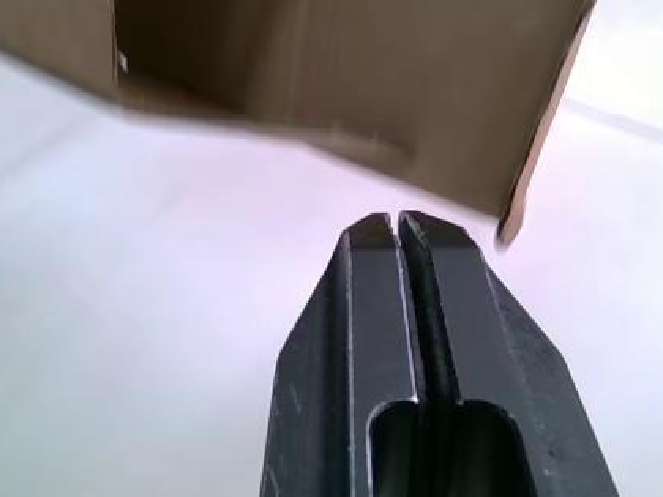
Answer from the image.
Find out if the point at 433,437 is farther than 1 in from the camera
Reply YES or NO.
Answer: YES.
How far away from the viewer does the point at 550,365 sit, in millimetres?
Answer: Roughly 68 mm.
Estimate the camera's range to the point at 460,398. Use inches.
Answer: Roughly 2.4 in.
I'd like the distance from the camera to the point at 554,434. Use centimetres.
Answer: Roughly 6.1 cm.
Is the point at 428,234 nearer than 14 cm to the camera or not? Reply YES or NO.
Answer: YES.
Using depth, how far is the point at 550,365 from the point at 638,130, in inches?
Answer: Roughly 9.5 in.
